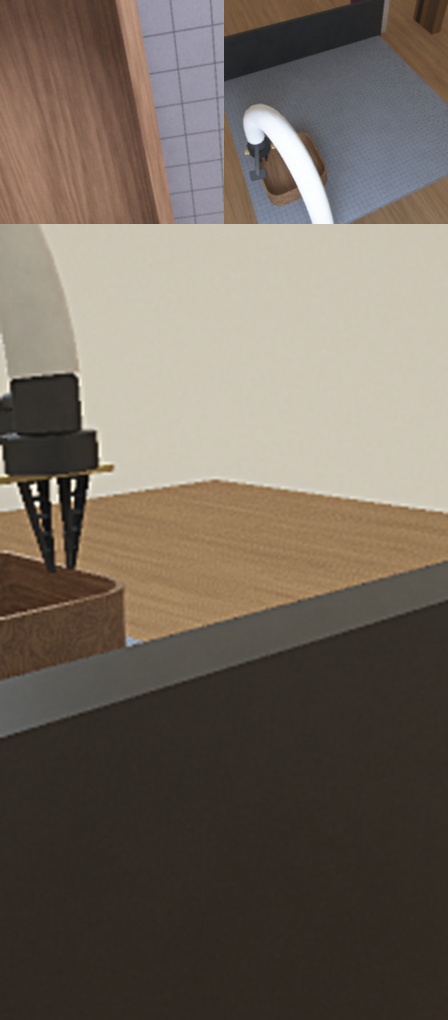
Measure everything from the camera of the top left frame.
Query: What's the spatial distance between the surface at x=180, y=211 and the bin at x=12, y=142?
Result: 10.6 cm
Query: Which is the more distant of the surface at x=51, y=44 and the surface at x=180, y=211?
Result: the surface at x=180, y=211
Query: is the camera less than 30 cm away from the bin at x=12, y=142
Yes or no?
Result: yes
Query: Please determine how far apart the surface at x=205, y=211 and the surface at x=78, y=152 are.
Result: 8.6 cm
Query: Report the depth value at the surface at x=205, y=211.
Result: 20.5 cm
